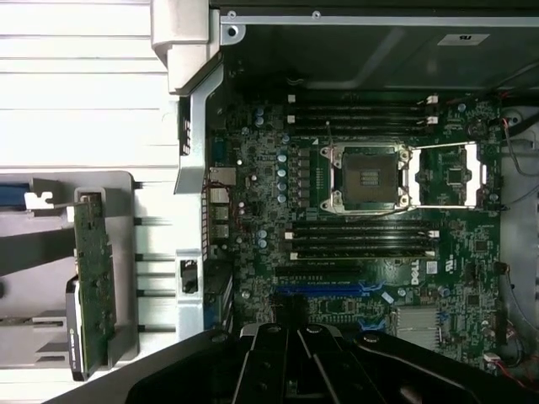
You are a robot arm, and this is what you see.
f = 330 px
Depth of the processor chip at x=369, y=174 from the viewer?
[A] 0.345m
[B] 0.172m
A

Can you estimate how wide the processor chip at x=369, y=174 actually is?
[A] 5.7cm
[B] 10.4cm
A

